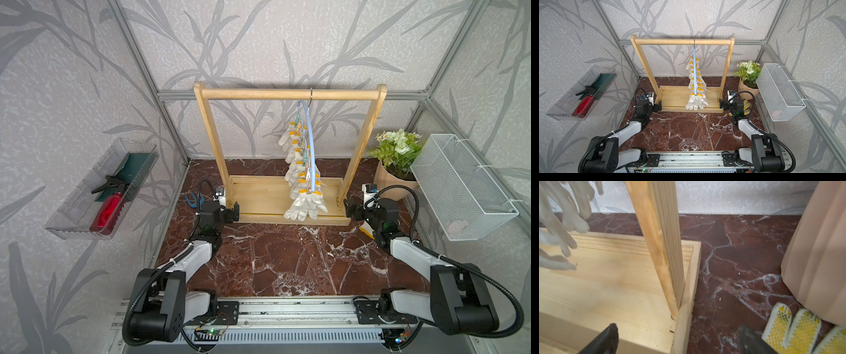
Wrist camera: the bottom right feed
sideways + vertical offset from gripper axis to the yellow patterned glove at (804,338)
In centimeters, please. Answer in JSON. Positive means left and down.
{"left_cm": -18.8, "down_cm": 9.5}
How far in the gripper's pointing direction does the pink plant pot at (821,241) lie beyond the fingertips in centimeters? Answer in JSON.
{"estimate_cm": 8.5}
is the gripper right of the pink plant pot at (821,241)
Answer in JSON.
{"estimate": false}
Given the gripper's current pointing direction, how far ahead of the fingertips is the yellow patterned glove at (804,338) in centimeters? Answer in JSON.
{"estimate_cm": 5.6}
